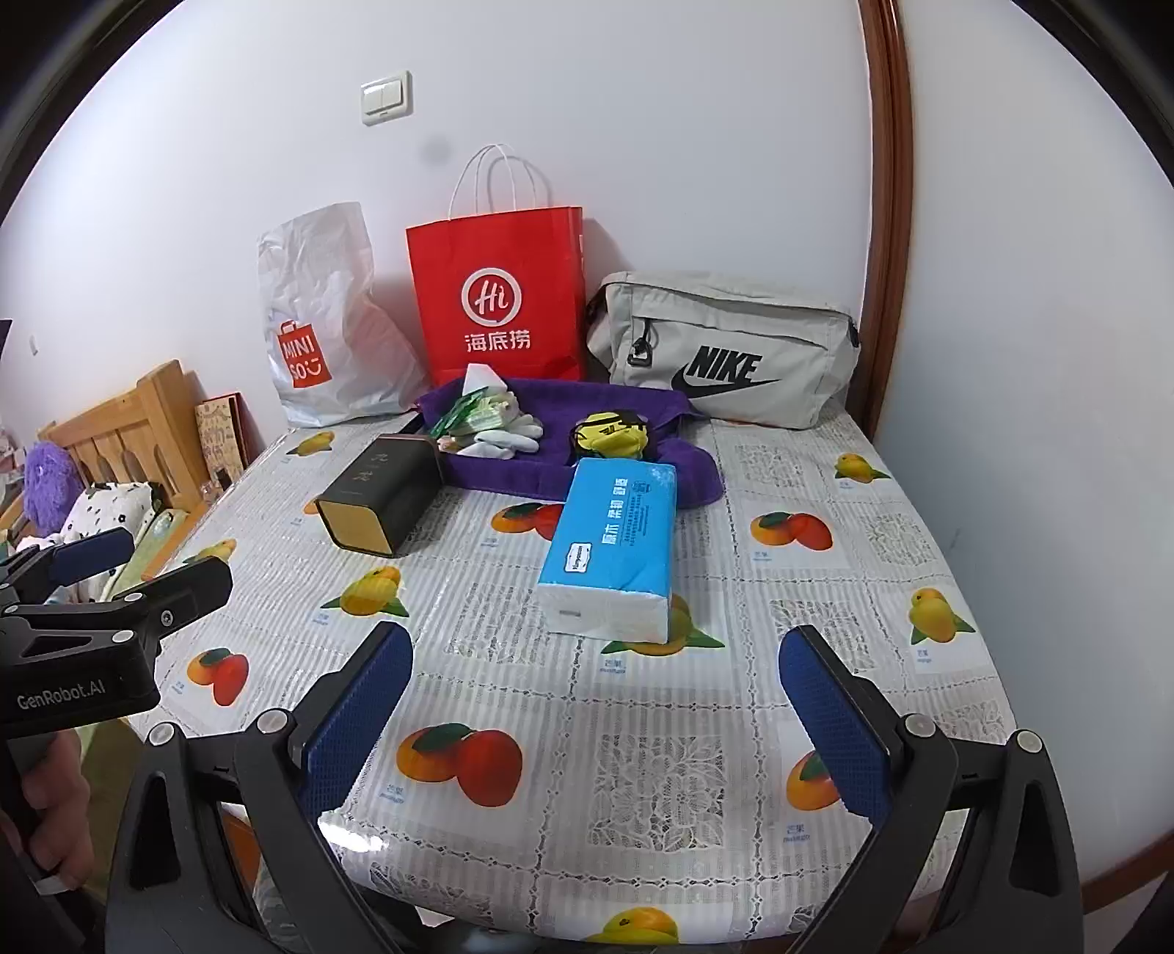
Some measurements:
1. How wide is the blue tissue pack located at (605, 574) from the gripper's point of view? Report lengths in centimetres.
8.5
2. Camera distance of the purple cloth located at (540, 475)? Report lengths in centimetres.
44.4
